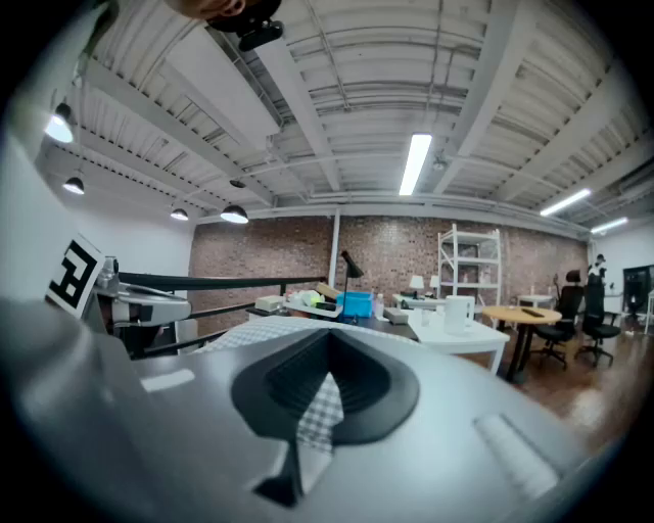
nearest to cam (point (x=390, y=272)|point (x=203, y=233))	point (x=390, y=272)
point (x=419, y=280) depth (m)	2.09
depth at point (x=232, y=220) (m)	2.69
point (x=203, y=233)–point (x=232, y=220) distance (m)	3.56
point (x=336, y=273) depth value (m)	3.23
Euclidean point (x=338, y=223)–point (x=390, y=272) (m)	1.48
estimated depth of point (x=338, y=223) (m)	3.25
